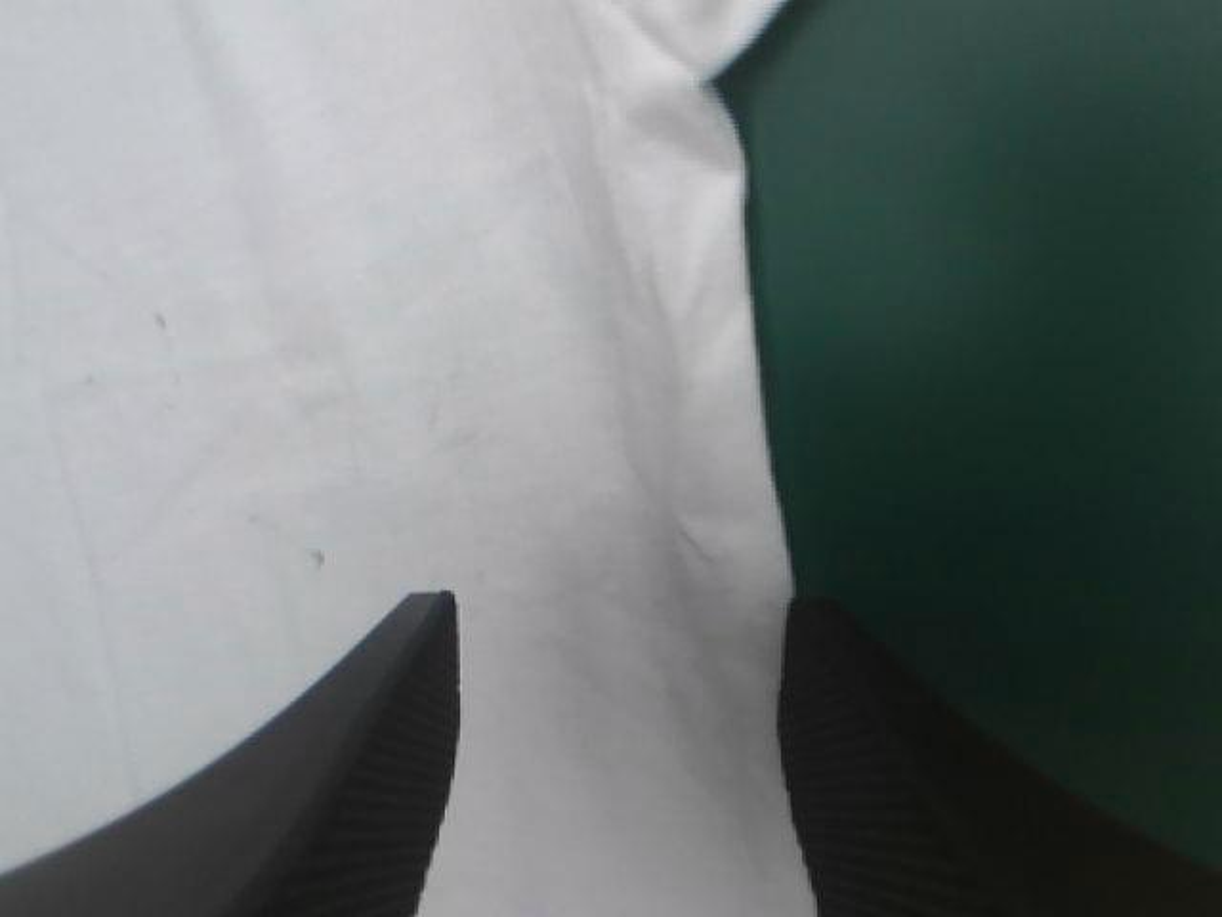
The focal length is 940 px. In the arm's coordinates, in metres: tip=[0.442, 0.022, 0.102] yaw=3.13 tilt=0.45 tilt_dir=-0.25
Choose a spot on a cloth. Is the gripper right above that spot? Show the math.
Cloth: pixel (375, 306)
Spot straight below the gripper: (671, 605)
Gap right in the image ≈ -0.055 m
Gap up in the image ≈ 0.038 m
Image right, in the arm's axes = (cos(yaw), sin(yaw)) = (cos(3.13), sin(3.13)) = (-1.000, 0.012)
Image up, in the arm's axes = (-sin(yaw), cos(yaw)) = (-0.012, -1.000)
Move = gap right × image right + gap up × image up = -0.055 × (-1.000, 0.012) + 0.038 × (-0.012, -1.000) = (0.055, -0.039) m
New position = tip + move = (0.442, 0.022) + (0.055, -0.039) = (0.497, -0.017) m
Distance to move = √(0.055² + (-0.039)²) = 0.067 m
Lined up (within 0.02 m)? 0.067 ≥ 0.02, so no
